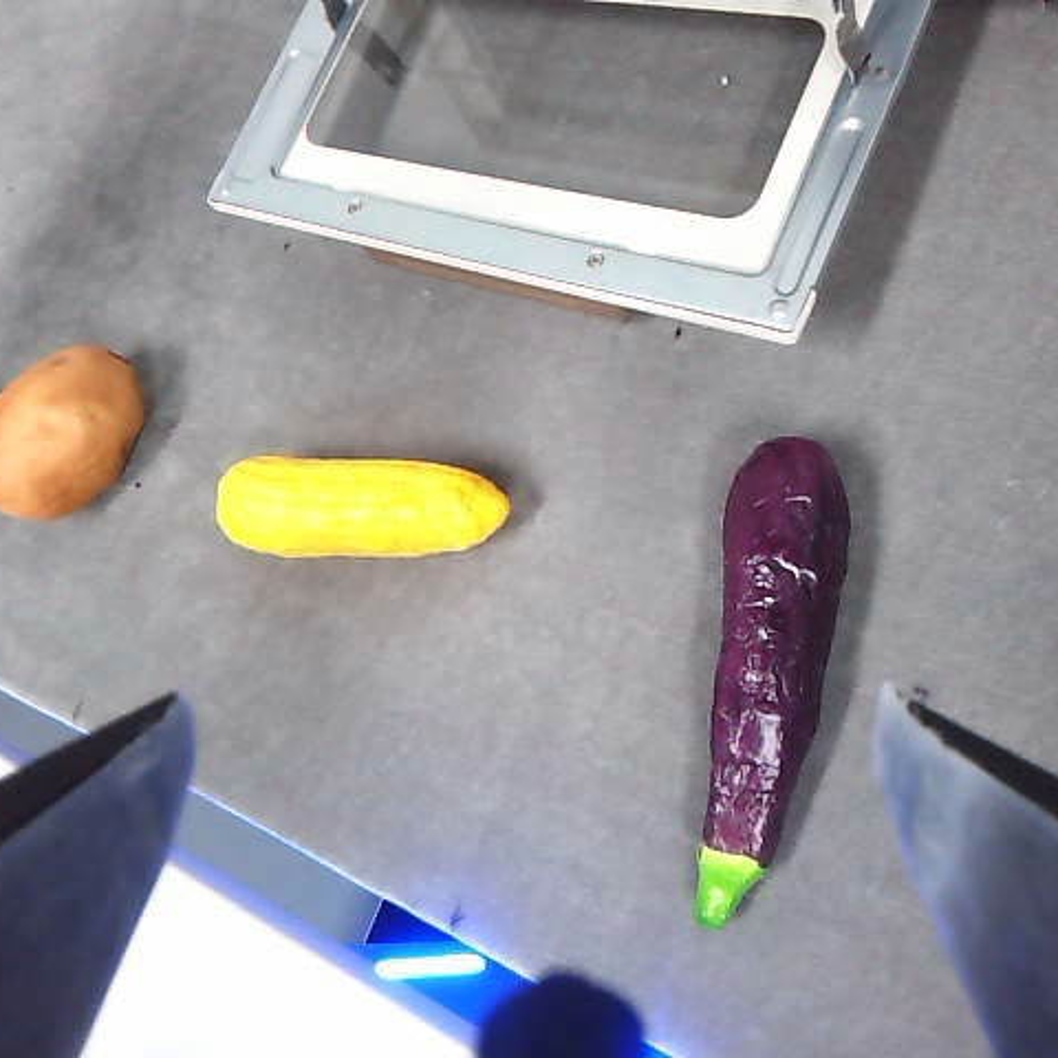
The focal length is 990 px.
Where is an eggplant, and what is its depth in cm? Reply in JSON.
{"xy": [787, 508], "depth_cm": 33.6}
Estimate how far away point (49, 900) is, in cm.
9.3
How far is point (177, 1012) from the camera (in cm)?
41.3
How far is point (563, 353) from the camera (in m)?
0.429
